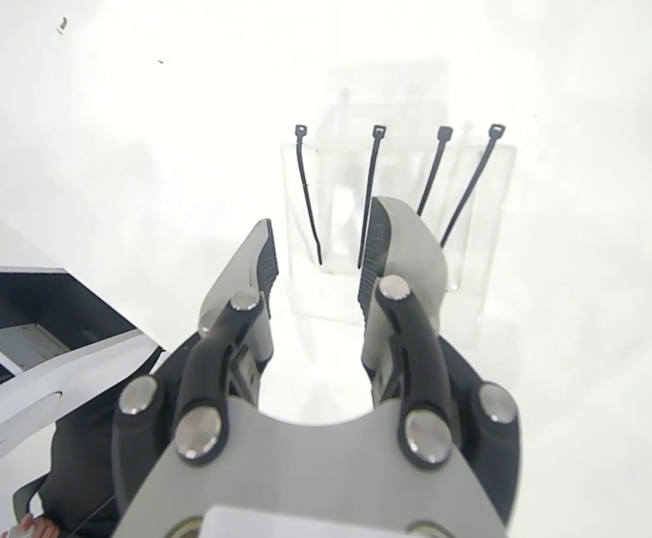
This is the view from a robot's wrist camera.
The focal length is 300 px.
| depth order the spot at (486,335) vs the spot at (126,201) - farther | spot at (126,201) |
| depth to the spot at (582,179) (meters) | 0.138 |
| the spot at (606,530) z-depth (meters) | 0.234 |
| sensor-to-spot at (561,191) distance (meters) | 0.142 |
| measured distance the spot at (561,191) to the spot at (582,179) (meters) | 0.009 |
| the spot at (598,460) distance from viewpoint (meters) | 0.210 |
